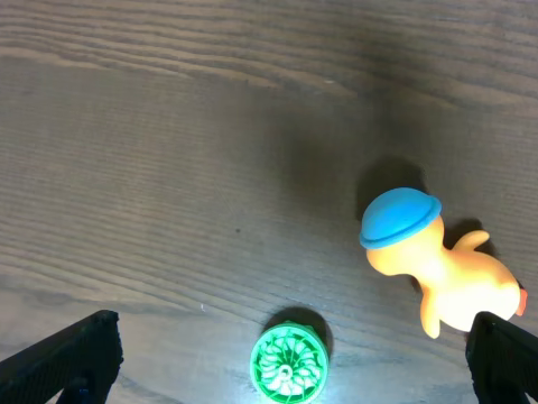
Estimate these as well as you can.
Question: How far ahead, along the approach direction, is the blue cap from the gripper fingers? Round it.
Answer: 5 inches

Question: By how much, and which way, is the blue cap off to the side of the gripper? Round it.
Answer: right 3 inches

